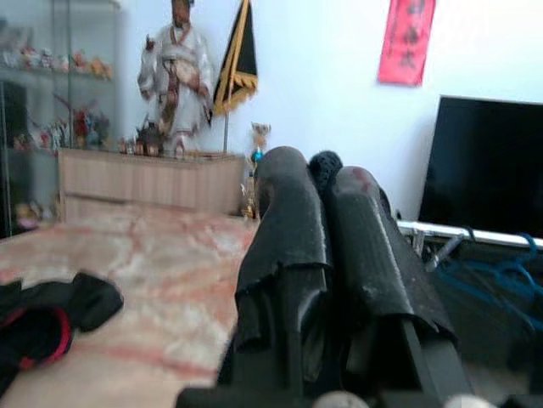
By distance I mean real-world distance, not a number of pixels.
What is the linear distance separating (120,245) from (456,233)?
2.453 feet

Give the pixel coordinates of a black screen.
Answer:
(487, 161)

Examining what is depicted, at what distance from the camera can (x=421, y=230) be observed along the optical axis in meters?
0.794

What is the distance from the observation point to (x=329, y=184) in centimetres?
8.2

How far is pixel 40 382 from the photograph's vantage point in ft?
1.092

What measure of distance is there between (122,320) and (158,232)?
0.423 metres

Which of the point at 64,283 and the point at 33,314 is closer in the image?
the point at 33,314

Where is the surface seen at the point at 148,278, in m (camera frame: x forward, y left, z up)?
(0.591, 0.216, -0.137)

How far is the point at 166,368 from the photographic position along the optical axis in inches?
14.76

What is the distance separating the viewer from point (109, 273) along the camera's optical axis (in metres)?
0.594

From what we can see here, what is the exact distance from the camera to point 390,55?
1.634 meters

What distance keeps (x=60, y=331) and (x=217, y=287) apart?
258 mm

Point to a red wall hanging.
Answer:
(405, 38)

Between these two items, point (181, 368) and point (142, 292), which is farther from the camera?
point (142, 292)

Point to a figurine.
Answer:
(179,77)

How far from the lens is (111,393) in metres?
0.329

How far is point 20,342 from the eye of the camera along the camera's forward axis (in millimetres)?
336

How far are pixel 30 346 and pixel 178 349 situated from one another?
0.150 m

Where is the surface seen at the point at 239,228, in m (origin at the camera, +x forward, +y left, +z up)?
(0.978, 0.096, -0.083)

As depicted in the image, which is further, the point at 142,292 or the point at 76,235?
the point at 76,235
